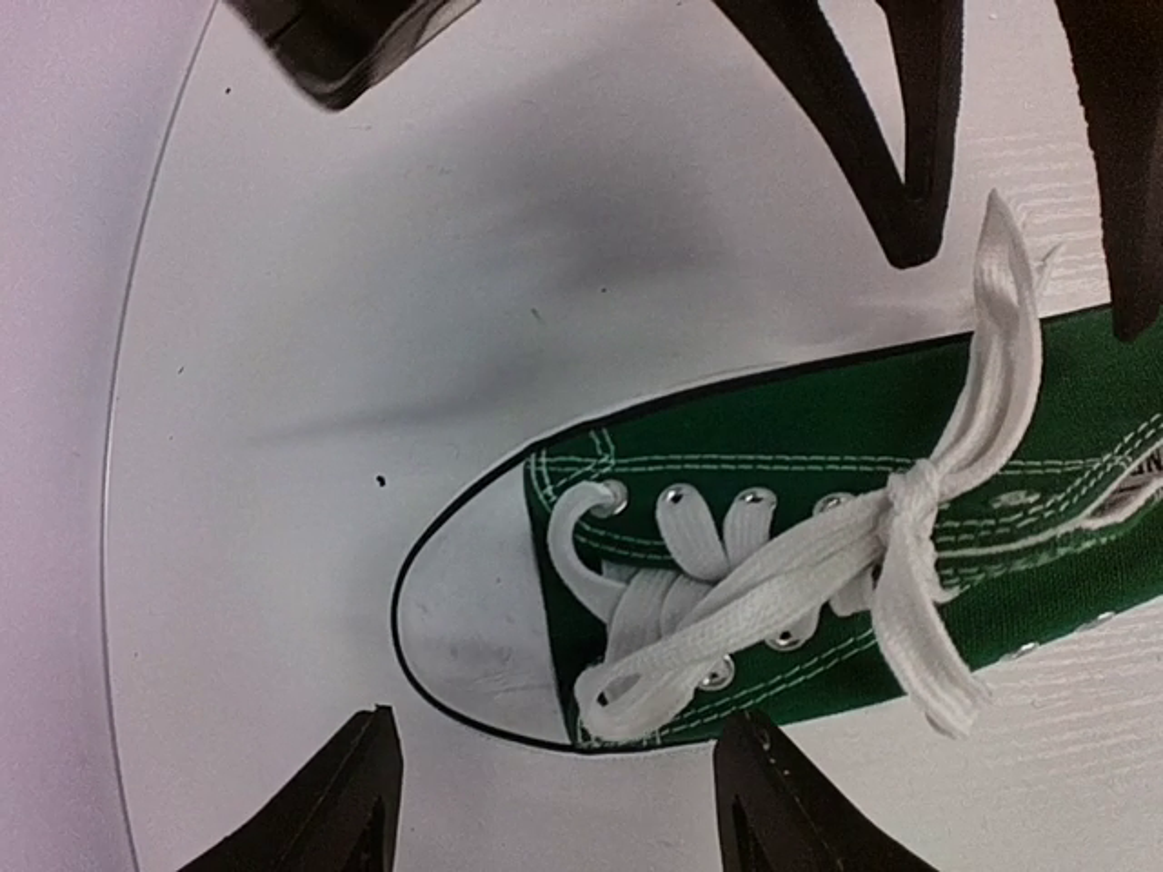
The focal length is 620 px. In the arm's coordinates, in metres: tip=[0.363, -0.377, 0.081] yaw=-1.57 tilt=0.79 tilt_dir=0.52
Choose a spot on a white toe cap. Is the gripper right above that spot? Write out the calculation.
White toe cap: pixel (477, 618)
Where the gripper would land: (594, 723)
Gap right in the image ≈ -0.041 m
Gap up in the image ≈ 0.016 m
Image right, in the arm's axes = (cos(yaw), sin(yaw)) = (cos(-1.57), sin(-1.57)) = (0.001, -1.000)
Image up, in the arm's axes = (-sin(yaw), cos(yaw)) = (1.000, 0.001)
Move = gap right · image right + gap up · image up = -0.041 · (0.001, -1.000) + 0.016 · (1.000, 0.001) = (0.016, 0.041) m
New position = tip + move = (0.363, -0.377) + (0.016, 0.041) = (0.379, -0.336) m
Length of the move = √(0.016² + 0.041²) = 0.044 m
Lined up (within 0.02 m)? 0.044 ≥ 0.02, so no
